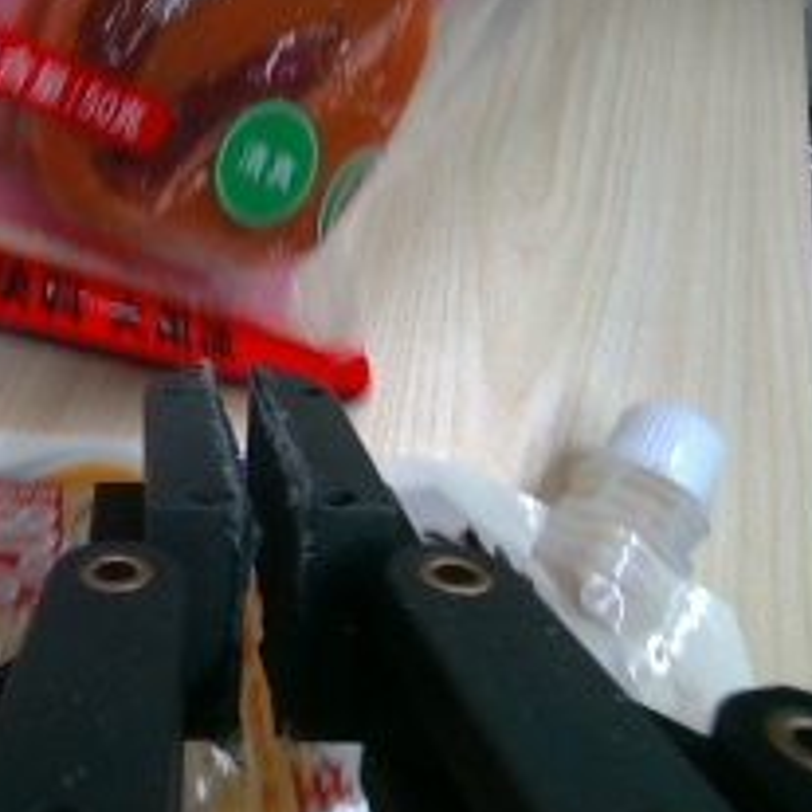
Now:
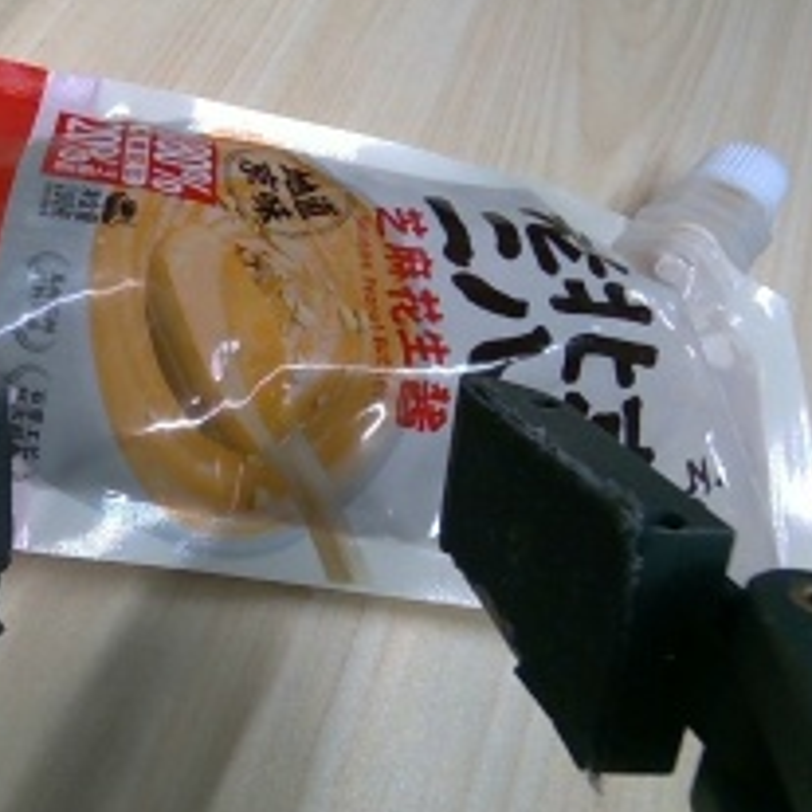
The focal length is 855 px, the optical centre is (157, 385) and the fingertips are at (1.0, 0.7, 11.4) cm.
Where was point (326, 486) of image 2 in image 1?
out of view
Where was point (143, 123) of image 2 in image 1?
out of view
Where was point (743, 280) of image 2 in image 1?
[681, 587]
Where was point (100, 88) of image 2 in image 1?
out of view
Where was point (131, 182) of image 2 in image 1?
out of view
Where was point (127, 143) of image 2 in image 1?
out of view
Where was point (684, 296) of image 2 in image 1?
[615, 633]
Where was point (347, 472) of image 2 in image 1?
out of view
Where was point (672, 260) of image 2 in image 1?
[599, 583]
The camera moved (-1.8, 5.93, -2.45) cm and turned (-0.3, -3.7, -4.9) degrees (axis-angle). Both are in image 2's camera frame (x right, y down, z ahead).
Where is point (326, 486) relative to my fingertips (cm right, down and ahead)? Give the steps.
Same point in image 1: out of view, so can't triangulate
Depth by eye: about 12.9 cm
Right of the camera = (x - centre x) * depth / focal length = (326 - 157) * 12.9 / 855 = 2.5 cm
Down from the camera = (y - centre y) * depth / focal length = (486 - 385) * 12.9 / 855 = 1.5 cm
From the fingertips = (right, down, depth) - fingertips = (2.5, 1.5, 12.9) - (1.0, 0.7, 11.4) = (1.5, 0.8, 1.5) cm
Between the fingers? maybe
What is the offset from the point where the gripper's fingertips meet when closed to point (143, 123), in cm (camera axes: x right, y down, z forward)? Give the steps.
Same point in image 1: out of view, so can't triangulate
Depth by eye: about 15.4 cm
Right of the camera = (x - centre x) * depth / focal length = (143 - 157) * 15.4 / 855 = -0.3 cm
Down from the camera = (y - centre y) * depth / focal length = (123 - 385) * 15.4 / 855 = -4.7 cm
From the fingertips = (right, down, depth) - fingertips = (-0.3, -4.7, 15.4) - (1.0, 0.7, 11.4) = (-1.3, -5.4, 4.0) cm
Between the fingers? no
